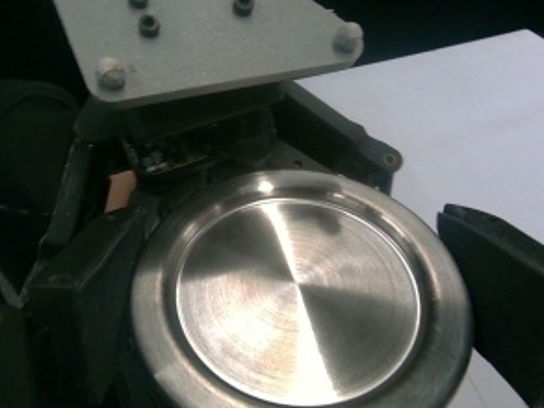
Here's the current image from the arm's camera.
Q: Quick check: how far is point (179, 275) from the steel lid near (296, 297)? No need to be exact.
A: 0.02m
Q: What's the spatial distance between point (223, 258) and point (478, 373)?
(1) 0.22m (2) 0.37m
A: 1
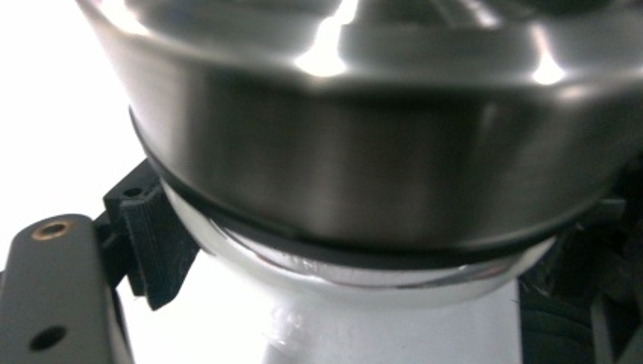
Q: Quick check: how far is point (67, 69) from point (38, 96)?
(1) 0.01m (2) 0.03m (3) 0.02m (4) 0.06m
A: 2
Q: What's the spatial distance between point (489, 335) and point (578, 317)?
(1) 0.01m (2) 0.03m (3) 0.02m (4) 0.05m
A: 4
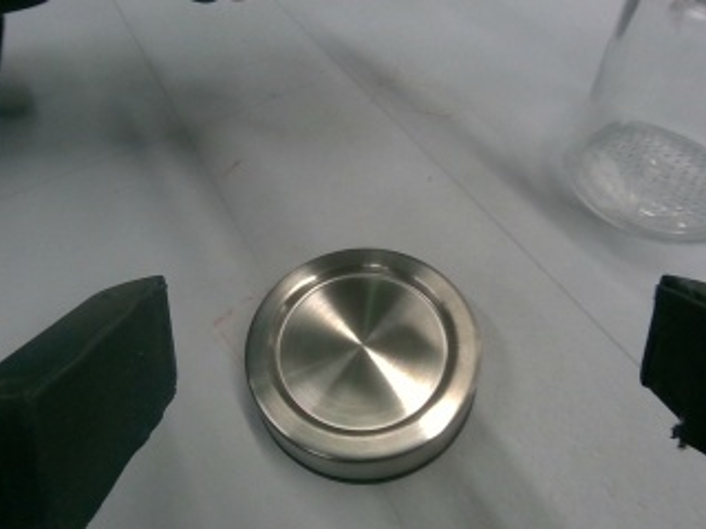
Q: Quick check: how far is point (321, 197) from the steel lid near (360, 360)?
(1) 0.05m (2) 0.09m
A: 2
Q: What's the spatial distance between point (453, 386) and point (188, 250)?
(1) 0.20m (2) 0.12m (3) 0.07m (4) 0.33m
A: 2
